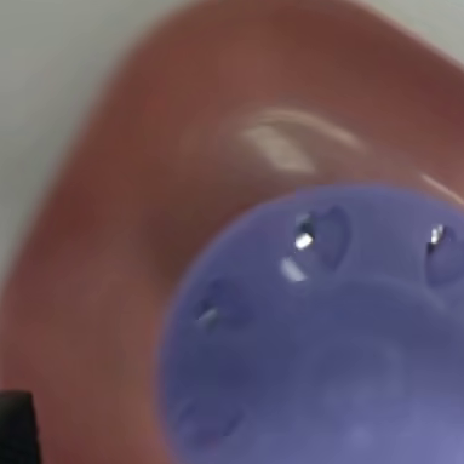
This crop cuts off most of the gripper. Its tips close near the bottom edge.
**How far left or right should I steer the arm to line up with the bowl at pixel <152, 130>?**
4.0 cm left

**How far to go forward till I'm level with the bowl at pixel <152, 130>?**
8.5 cm

